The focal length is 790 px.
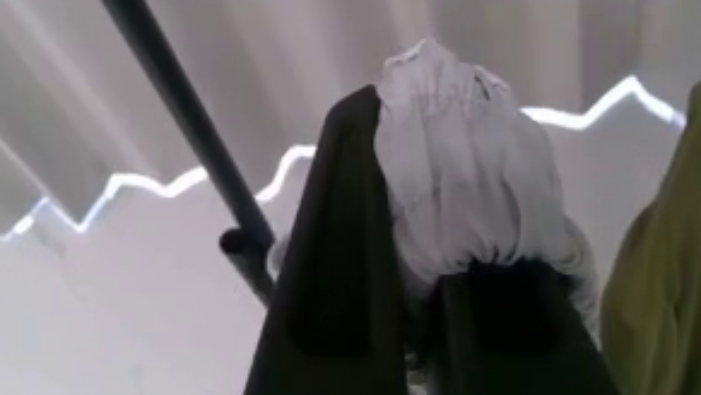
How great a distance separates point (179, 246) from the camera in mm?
1563

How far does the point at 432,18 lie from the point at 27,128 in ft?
2.585

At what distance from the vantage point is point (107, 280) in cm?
155.6

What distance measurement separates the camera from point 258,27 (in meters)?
1.300

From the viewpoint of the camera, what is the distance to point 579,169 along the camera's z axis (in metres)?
1.436

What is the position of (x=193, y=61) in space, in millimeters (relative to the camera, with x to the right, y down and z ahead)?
(-272, -238, 1337)

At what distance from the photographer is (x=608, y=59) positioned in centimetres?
138.3

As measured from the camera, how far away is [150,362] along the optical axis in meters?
1.436

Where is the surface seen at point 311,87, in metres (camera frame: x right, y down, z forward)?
(-0.071, -0.204, 1.431)

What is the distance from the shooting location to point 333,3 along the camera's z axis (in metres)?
1.260

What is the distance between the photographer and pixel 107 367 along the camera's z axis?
1448mm

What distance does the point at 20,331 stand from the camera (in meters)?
1.532

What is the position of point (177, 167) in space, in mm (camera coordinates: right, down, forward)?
(-361, -64, 1615)

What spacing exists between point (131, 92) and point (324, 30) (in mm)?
380
